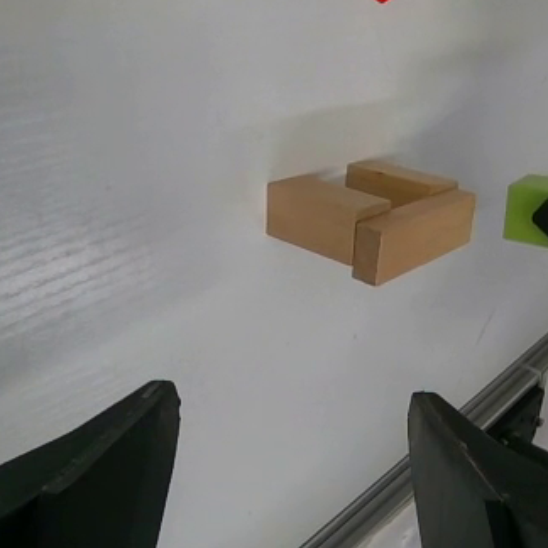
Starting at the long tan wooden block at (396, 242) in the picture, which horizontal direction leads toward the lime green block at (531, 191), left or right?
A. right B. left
A
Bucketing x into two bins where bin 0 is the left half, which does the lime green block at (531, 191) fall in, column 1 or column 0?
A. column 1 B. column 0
A
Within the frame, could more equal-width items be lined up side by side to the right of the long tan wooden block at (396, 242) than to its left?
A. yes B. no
B
